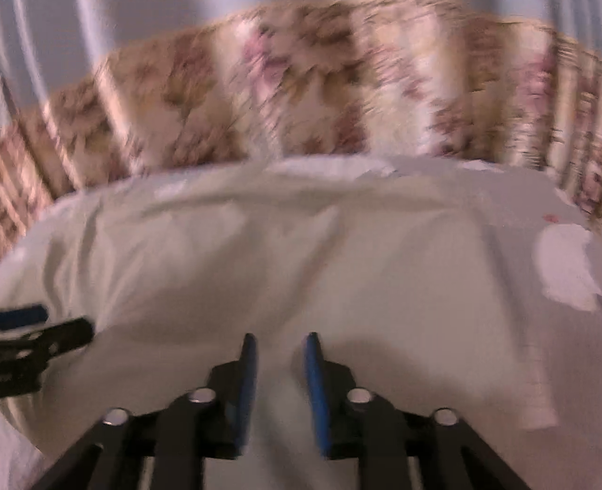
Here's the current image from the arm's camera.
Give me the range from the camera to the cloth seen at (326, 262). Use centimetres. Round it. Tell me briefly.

About 18 cm.

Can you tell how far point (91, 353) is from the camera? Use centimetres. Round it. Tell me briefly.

Approximately 14 cm.

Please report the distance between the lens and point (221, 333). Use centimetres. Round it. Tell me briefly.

Its depth is about 15 cm.

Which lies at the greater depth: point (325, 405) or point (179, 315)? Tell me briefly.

It's point (179, 315).

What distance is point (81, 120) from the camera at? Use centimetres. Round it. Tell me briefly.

It's about 46 cm away.

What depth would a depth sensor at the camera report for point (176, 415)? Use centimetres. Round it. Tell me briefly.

Roughly 6 cm from the viewpoint.

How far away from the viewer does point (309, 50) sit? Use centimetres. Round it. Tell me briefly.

Looks like 37 cm.

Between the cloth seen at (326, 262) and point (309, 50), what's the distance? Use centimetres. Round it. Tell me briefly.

roughly 36 cm

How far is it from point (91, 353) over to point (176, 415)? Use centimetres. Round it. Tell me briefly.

That's roughly 13 cm.

